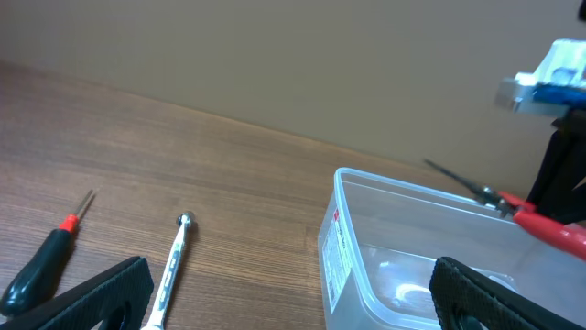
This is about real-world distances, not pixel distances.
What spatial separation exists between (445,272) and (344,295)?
0.168m

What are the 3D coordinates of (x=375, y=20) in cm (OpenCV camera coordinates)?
(14.2, -25.2, 51.3)

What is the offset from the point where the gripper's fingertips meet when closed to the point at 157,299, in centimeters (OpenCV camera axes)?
(-11.2, 7.6, 14.7)

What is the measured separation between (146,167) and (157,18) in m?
0.285

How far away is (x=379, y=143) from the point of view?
0.637 metres

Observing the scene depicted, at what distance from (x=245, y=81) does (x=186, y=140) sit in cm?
16.9

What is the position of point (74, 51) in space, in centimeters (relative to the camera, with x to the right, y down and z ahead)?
(-40.0, -20.8, 53.5)

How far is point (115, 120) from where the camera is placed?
0.472 metres

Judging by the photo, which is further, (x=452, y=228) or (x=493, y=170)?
(x=493, y=170)

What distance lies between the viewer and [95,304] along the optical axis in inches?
2.75

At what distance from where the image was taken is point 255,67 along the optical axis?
55.3 cm

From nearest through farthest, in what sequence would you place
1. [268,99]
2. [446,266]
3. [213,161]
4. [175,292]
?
[446,266] → [175,292] → [213,161] → [268,99]

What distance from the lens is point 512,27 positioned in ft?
1.703

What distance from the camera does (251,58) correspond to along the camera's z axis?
544 millimetres

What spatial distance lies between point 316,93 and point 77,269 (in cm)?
46.1

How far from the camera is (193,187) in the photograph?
1.271 feet

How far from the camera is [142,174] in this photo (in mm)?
379

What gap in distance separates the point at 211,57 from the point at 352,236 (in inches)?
17.36

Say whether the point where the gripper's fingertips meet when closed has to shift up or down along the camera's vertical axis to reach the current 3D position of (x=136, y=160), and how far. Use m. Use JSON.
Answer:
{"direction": "up", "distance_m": 0.041}

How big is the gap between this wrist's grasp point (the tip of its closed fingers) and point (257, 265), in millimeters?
230

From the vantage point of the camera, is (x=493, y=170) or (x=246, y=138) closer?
(x=246, y=138)

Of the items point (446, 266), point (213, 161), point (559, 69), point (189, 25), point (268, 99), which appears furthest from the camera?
point (268, 99)

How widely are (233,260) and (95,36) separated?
1.606ft

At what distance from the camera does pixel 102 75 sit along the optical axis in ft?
1.828

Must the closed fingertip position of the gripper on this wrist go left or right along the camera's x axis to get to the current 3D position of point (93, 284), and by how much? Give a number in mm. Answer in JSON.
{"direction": "left", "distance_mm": 48}

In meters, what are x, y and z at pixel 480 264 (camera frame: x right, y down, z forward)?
(0.253, 0.134, 0.401)

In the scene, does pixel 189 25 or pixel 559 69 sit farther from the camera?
pixel 189 25
